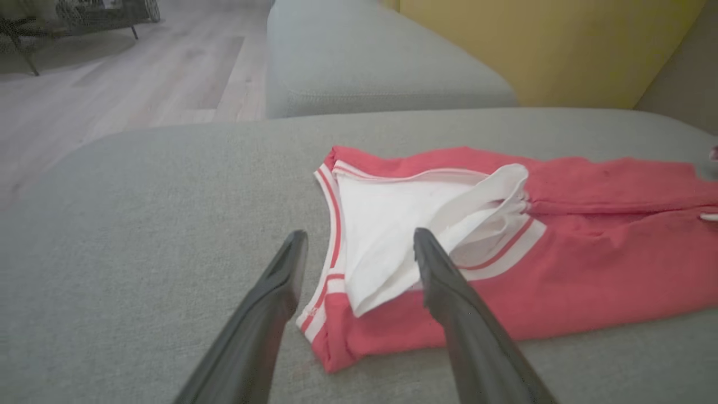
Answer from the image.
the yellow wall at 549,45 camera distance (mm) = 571
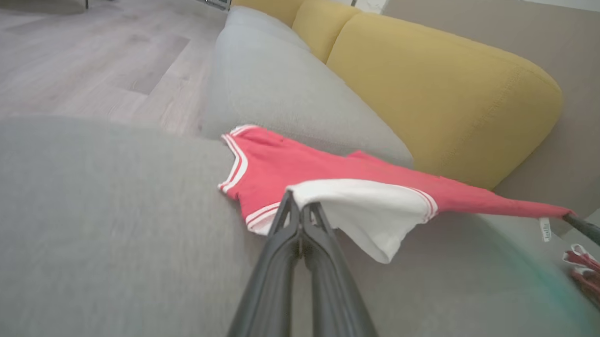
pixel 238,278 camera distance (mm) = 175
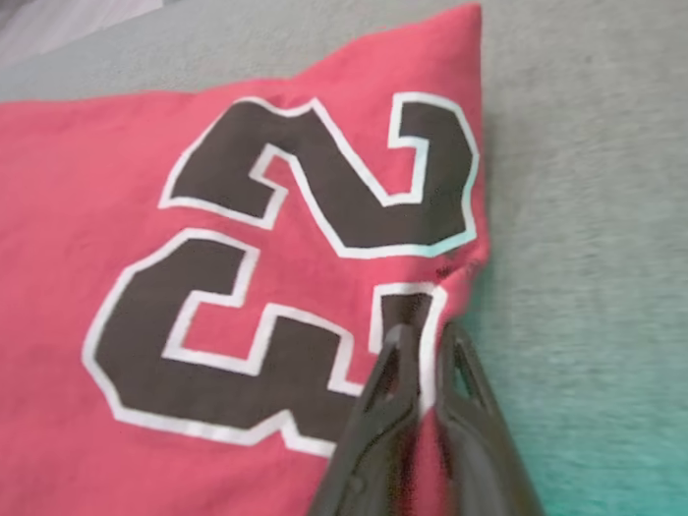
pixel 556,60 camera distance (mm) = 144
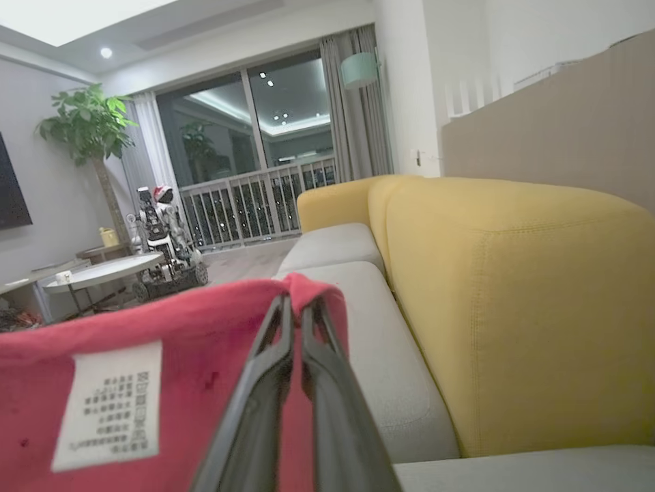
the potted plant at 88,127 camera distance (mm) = 3014
